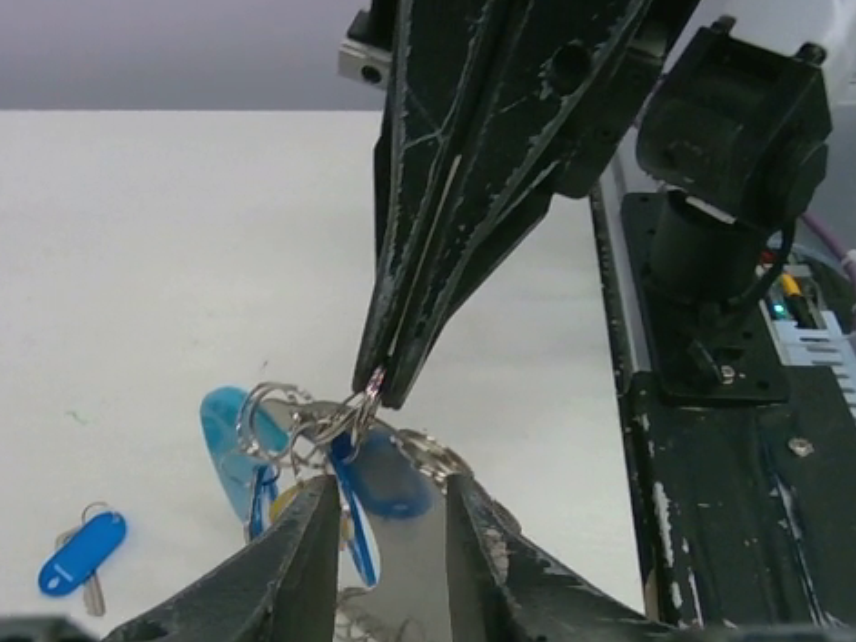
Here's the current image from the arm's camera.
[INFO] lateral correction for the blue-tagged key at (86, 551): left by 14.9 centimetres
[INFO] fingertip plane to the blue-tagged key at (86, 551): 8.0 centimetres
